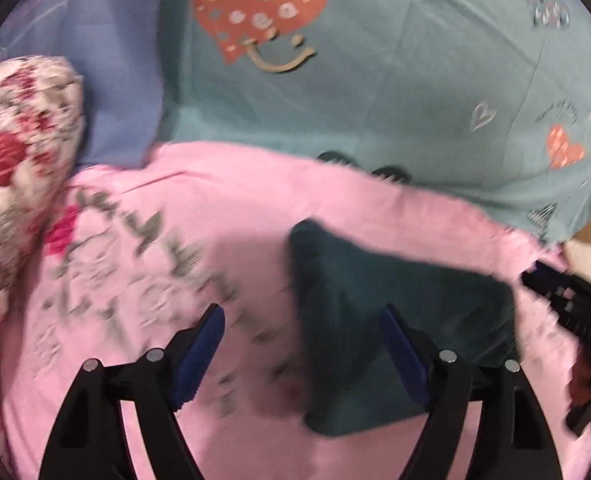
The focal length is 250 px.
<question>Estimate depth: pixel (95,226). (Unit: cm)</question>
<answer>19.2</answer>
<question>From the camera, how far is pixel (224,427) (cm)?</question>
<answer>12.9</answer>
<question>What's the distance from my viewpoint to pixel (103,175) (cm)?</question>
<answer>21.5</answer>
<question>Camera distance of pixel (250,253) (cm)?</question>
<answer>22.2</answer>
